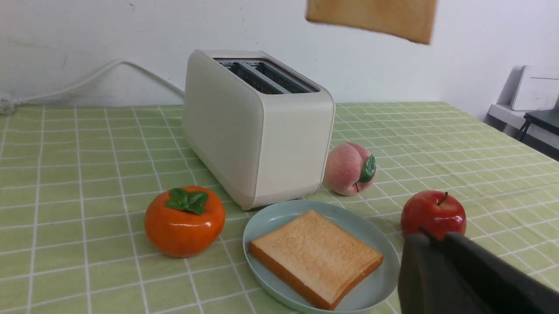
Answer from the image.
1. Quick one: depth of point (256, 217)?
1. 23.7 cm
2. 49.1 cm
2
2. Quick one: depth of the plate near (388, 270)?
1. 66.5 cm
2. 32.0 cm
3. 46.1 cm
3
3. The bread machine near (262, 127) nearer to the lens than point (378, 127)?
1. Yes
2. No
1
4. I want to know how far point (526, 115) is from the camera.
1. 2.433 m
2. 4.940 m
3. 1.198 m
3
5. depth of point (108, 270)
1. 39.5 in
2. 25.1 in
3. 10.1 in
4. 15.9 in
4
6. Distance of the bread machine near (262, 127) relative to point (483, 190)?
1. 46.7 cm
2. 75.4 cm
1
